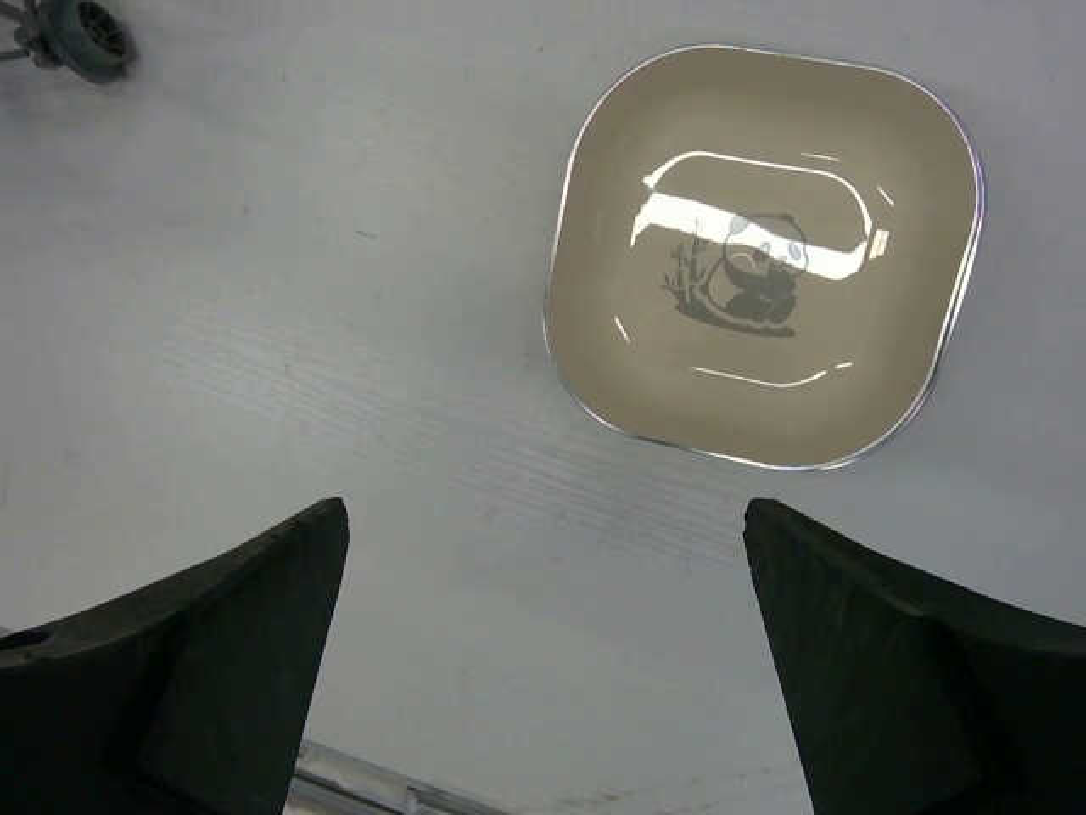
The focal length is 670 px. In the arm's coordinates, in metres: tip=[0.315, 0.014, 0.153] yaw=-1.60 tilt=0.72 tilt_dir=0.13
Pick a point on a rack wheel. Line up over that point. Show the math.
Rack wheel: at (83, 34)
Spot straight below the gripper: (597, 413)
Offset right in the picture ≈ -0.220 m
Offset up in the picture ≈ 0.170 m
Picture right, in the arm's axes = (cos(yaw), sin(yaw)) = (cos(-1.60), sin(-1.60)) = (-0.029, -1.000)
Picture up, in the arm's axes = (-sin(yaw), cos(yaw)) = (1.000, -0.029)
Move = offset right × picture right + offset up × picture up = -0.220 × (-0.029, -1.000) + 0.170 × (1.000, -0.029) = (0.176, 0.215) m
New position = tip + move = (0.315, 0.014) + (0.176, 0.215) = (0.491, 0.229) m
Distance to move = √(0.176² + 0.215²) = 0.278 m
Already lined up (within 0.02 m)? 0.278 ≥ 0.02, so no
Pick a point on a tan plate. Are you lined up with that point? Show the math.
Tan plate: at (766, 255)
Spot straight below the gripper: (597, 413)
Offset right in the picture ≈ 0.070 m
Offset up in the picture ≈ 0.069 m
Picture right, in the arm's axes = (cos(yaw), sin(yaw)) = (cos(-1.60), sin(-1.60)) = (-0.029, -1.000)
Picture up, in the arm's axes = (-sin(yaw), cos(yaw)) = (1.000, -0.029)
Move = offset right × picture right + offset up × picture up = 0.070 × (-0.029, -1.000) + 0.069 × (1.000, -0.029) = (0.067, -0.072) m
New position = tip + move = (0.315, 0.014) + (0.067, -0.072) = (0.382, -0.058) m
Distance to move = √(0.067² + (-0.072)²) = 0.098 m
Lined up (within 0.02 m)? 0.098 ≥ 0.02, so no
